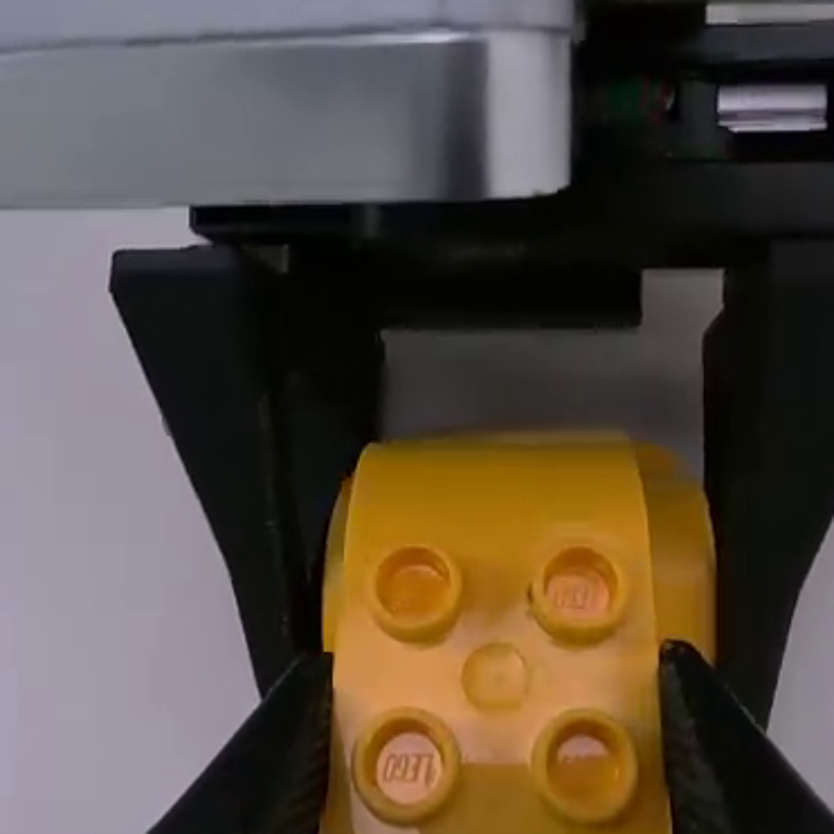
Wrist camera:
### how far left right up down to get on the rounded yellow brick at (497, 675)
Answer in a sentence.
The sideways and vertical offset from the gripper's axis to the rounded yellow brick at (497, 675) is 0.0 centimeters right and 1.0 centimeters up.

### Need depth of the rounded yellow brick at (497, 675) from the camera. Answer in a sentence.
The rounded yellow brick at (497, 675) sits 8.4 centimeters from the camera.

